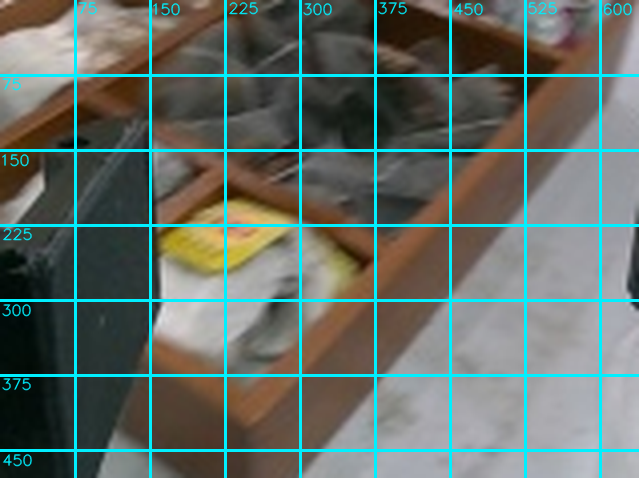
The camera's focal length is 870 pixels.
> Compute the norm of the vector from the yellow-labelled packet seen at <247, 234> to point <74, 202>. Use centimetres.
The segment joining the yellow-labelled packet seen at <247, 234> and point <74, 202> has a length of 16.0 centimeters.
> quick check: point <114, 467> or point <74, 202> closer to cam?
Between point <114, 467> and point <74, 202>, the one more in the foreground is point <74, 202>.
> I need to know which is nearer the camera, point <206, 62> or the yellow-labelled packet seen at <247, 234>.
Looking at point <206, 62> and the yellow-labelled packet seen at <247, 234>, what sits nearer the lens is the yellow-labelled packet seen at <247, 234>.
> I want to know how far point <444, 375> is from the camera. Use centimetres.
In camera coordinates, point <444, 375> has a depth of 27.9 centimeters.
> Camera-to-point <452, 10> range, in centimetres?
Looking through the camera, point <452, 10> is about 34.2 centimeters away.
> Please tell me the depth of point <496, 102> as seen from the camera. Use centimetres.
Point <496, 102> has a depth from the camera of 30.8 centimeters.
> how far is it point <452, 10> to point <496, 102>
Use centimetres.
The distance separating point <452, 10> and point <496, 102> is roughly 5.5 centimeters.
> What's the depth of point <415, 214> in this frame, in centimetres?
The camera's distance to point <415, 214> comes out to 27.5 centimeters.
